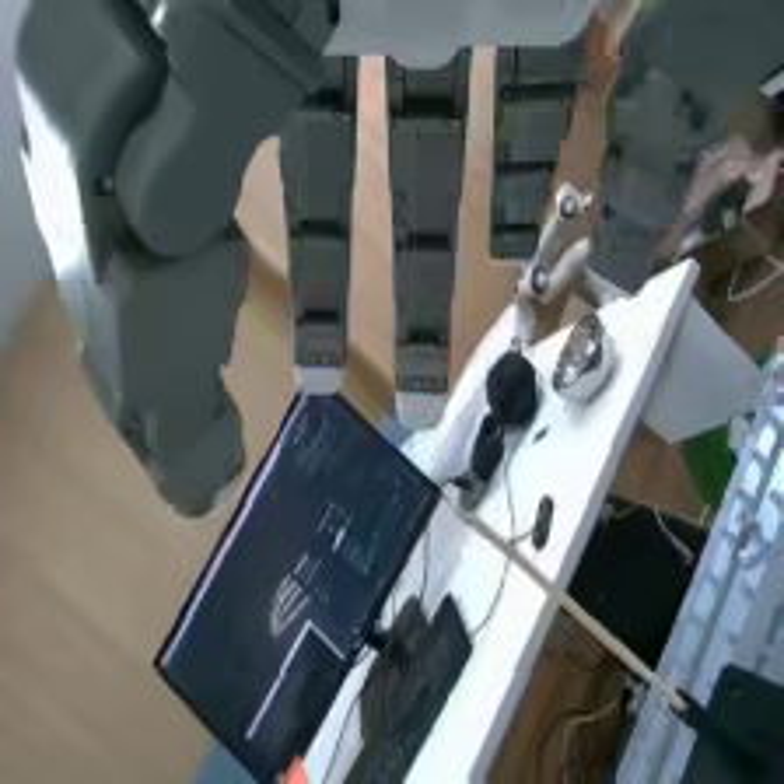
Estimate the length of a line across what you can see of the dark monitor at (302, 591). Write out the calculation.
Real span: about 33.1 cm
Opposite edges: (219, 547), (374, 629)
Span in the image = sqrt((374 - 219)^2 + (629 - 547)^2) = 175 px
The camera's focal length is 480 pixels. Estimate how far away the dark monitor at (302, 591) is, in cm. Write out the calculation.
Distance = focal length * real span / span in the image = 480 * 33.1 / 175 = 90.8 cm
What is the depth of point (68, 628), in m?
2.44
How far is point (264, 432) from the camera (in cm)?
266.9
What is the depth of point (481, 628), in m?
0.72
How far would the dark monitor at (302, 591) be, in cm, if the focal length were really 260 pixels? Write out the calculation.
Distance = focal length * real span / span in the image = 260 * 33.1 / 175 = 49.2 cm
